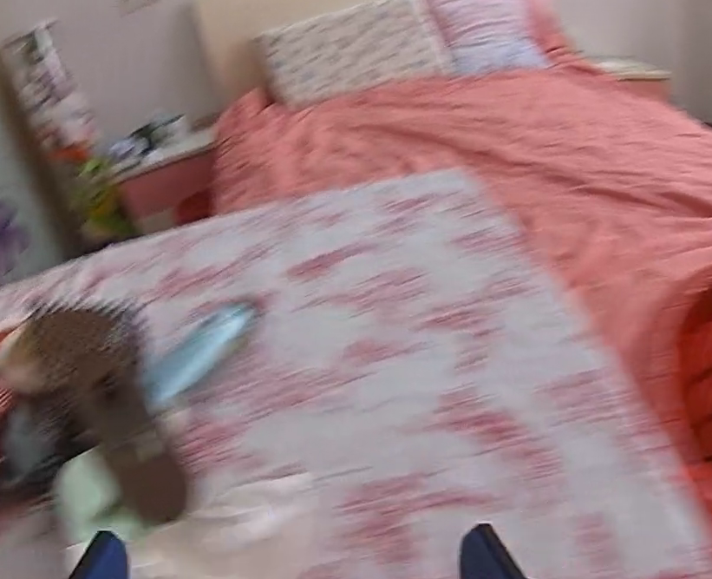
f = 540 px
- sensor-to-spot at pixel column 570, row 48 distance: 208 cm
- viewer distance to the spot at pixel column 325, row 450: 21 cm
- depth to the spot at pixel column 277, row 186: 124 cm
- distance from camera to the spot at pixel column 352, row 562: 17 cm
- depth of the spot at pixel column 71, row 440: 22 cm
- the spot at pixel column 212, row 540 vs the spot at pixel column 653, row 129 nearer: the spot at pixel column 212, row 540
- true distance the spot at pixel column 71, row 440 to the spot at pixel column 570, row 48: 246 cm
